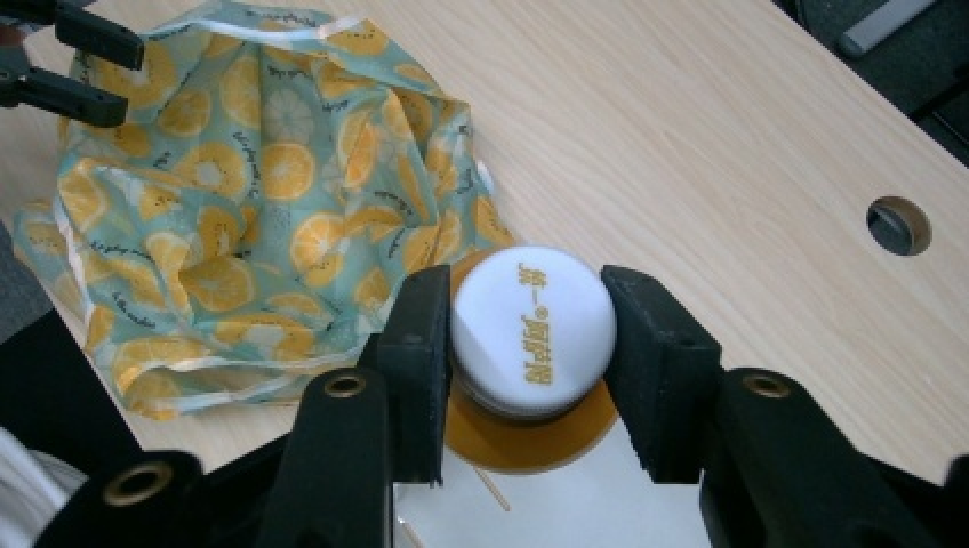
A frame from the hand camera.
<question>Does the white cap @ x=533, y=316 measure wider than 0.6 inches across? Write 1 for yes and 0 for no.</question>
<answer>1</answer>
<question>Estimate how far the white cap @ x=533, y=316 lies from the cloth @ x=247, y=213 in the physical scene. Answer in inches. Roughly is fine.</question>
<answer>~11 inches.</answer>
